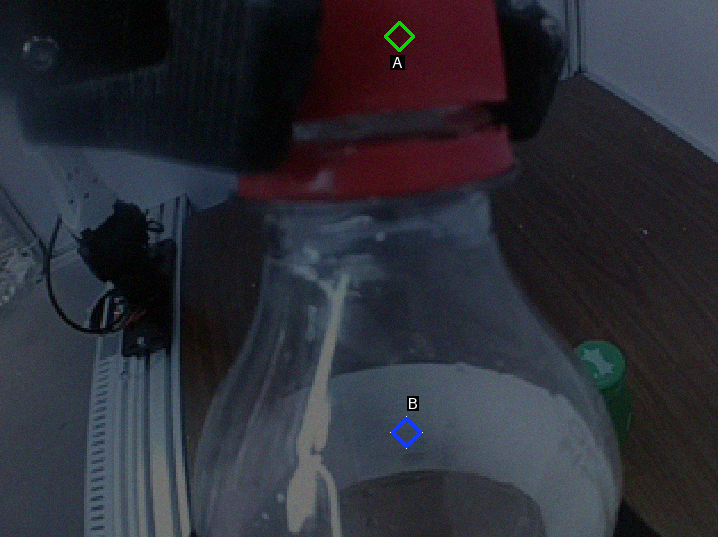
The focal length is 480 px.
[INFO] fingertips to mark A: Left by 0.003 m / up by 0.085 m / back by 0.008 m
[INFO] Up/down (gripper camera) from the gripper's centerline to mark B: Up
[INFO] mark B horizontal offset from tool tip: Left by 0.002 m
